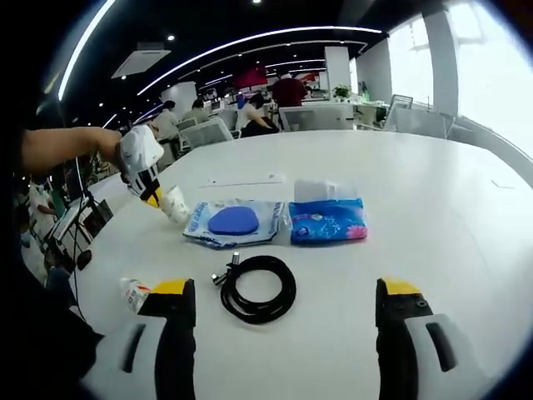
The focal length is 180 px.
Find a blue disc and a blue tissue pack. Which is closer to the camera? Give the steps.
Blue disc: at (236, 221), depth ≈ 36.0 cm
Blue tissue pack: at (326, 220), depth ≈ 30.3 cm
Comparison: 30.3 < 36.0
Answer: blue tissue pack
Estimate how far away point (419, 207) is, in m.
0.321
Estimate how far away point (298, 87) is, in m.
2.453
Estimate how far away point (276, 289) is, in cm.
23.7
